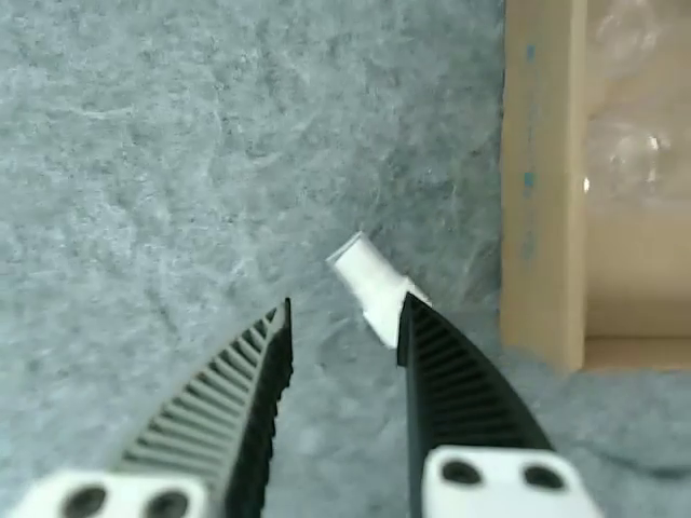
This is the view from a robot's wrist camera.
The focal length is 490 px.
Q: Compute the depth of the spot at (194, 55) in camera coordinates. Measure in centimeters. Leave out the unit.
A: 17.9
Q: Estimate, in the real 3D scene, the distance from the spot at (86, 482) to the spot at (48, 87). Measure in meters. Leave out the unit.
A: 0.159
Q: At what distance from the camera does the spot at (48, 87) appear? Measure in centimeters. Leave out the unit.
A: 17.8
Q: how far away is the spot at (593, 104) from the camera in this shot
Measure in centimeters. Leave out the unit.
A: 18.4
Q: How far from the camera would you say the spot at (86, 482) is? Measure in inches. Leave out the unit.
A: 2.9
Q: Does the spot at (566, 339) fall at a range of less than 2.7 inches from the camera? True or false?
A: false
